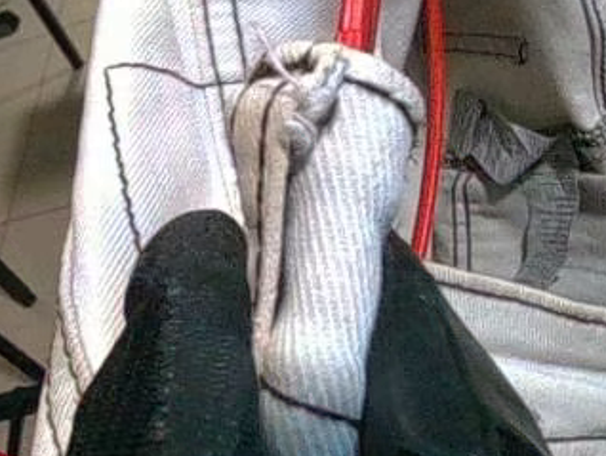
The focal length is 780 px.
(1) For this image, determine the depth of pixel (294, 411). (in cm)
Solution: Its depth is about 6.7cm.
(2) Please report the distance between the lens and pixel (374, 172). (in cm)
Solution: 6.7cm or so.
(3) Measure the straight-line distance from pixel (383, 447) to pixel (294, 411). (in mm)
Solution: Just about 8mm.
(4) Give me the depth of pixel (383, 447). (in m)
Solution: The depth is 0.063m.
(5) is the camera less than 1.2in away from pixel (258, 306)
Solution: No
